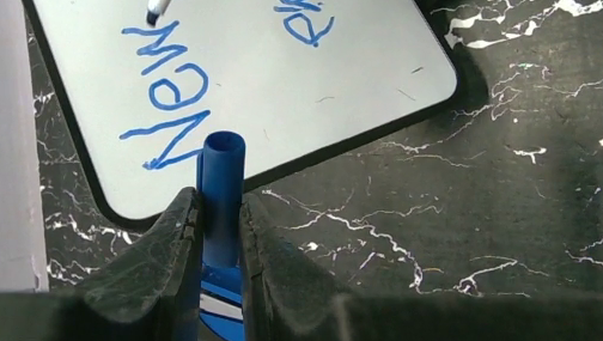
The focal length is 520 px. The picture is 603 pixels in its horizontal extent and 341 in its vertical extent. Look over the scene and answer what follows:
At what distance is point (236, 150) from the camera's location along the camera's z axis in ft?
0.422

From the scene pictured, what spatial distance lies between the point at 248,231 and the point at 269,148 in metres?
0.149

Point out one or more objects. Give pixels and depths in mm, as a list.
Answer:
- board (353, 74): 280 mm
- blue marker cap (221, 168): 129 mm

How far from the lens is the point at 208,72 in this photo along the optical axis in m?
0.258

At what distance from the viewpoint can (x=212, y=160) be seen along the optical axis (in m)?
0.128

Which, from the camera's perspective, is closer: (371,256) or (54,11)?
(54,11)

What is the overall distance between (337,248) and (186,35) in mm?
195

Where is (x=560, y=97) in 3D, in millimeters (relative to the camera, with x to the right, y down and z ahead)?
(137, -39, 294)

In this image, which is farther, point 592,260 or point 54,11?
point 592,260

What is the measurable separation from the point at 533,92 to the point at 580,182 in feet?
0.174

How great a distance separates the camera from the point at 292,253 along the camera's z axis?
97 millimetres

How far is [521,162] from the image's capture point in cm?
30.9

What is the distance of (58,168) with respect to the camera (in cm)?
60.1

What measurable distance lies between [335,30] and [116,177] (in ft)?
0.466

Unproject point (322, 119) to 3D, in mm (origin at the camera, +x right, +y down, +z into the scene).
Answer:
(10, -26, 268)

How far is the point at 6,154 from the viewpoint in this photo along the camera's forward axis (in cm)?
62.2

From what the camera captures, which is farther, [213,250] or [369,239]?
[369,239]

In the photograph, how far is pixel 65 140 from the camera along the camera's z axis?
1.918 feet
